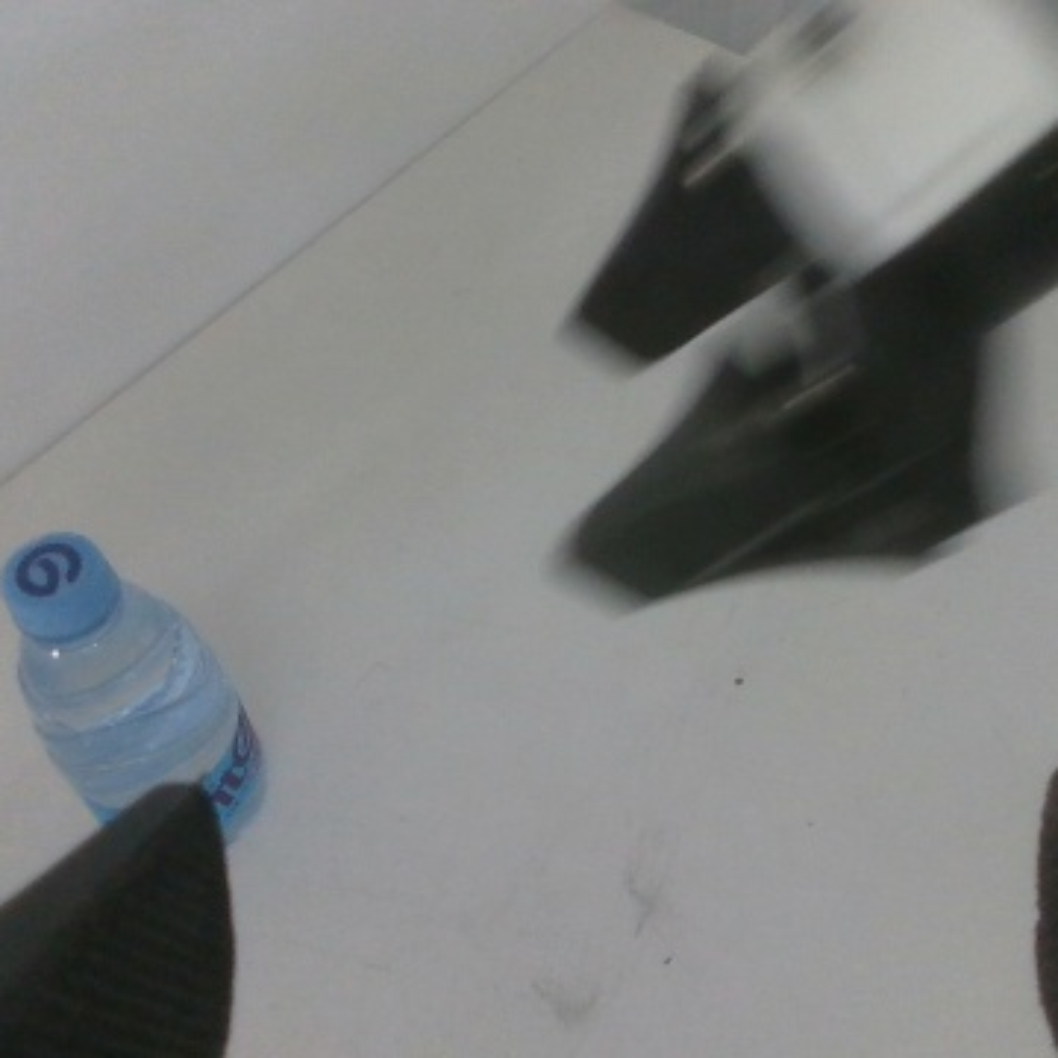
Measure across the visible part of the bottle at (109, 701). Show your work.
Actual span: about 6.3 cm
Endpoints: (42, 740), (208, 645)
Span in the image = sqrt((208 - 42)^2 + (740 - 645)^2) = 191 px
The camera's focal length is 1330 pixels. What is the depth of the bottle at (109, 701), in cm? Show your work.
Depth = focal length * actual span / span in the image = 1330 * 6.3 / 191 = 43.9 cm
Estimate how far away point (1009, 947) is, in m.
0.500
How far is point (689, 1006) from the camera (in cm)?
49.1
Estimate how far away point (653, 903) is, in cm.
51.4
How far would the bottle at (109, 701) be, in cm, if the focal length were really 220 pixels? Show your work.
Depth = focal length * actual span / span in the image = 220 * 6.3 / 191 = 7.3 cm
